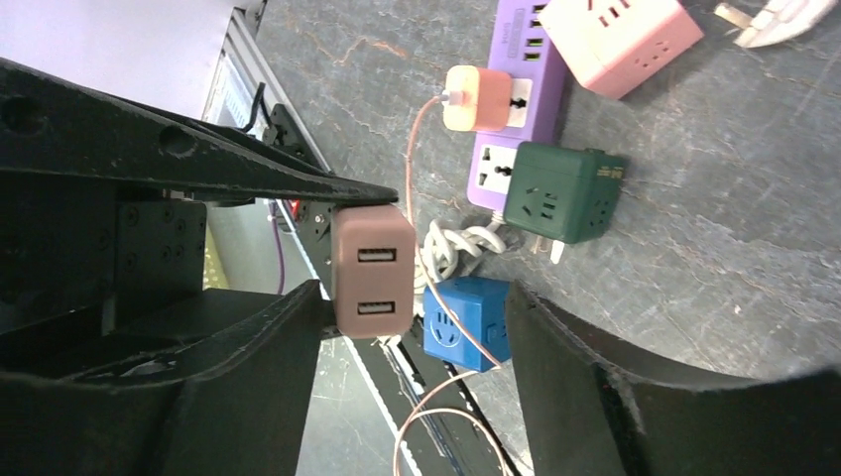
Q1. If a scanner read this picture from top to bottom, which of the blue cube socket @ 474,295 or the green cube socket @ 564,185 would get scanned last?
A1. the blue cube socket

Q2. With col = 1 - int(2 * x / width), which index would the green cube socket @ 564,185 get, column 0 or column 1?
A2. column 0

